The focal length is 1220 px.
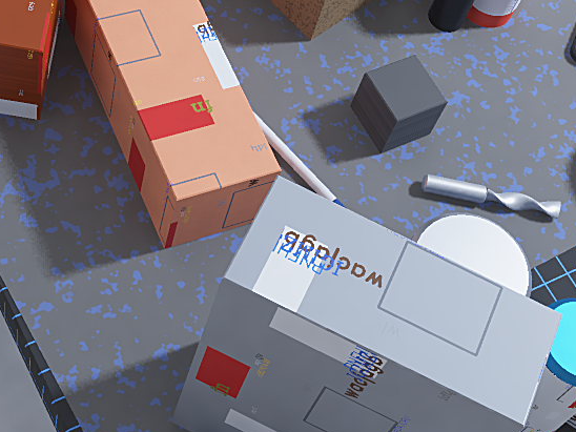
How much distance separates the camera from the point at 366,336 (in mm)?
560

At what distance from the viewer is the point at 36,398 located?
1.46 metres

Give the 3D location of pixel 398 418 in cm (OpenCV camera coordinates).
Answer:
(5.5, 10.0, 60.0)

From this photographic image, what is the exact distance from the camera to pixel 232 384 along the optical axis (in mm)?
649

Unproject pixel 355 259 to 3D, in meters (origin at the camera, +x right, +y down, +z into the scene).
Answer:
(0.032, 0.020, 0.578)

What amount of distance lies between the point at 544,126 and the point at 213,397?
360 millimetres

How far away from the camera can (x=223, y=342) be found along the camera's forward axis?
2.011 ft

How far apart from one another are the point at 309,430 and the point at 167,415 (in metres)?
0.11

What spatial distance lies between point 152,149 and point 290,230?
0.19 metres

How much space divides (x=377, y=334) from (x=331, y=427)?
9.9cm

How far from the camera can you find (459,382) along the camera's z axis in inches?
21.97

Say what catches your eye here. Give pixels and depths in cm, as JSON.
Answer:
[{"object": "cube", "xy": [397, 103], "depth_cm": 82.5}, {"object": "box", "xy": [360, 349], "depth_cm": 55.9}]

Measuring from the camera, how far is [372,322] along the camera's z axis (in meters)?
0.56

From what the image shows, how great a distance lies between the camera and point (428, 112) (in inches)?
32.83

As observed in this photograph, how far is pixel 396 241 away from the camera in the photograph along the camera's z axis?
587 mm
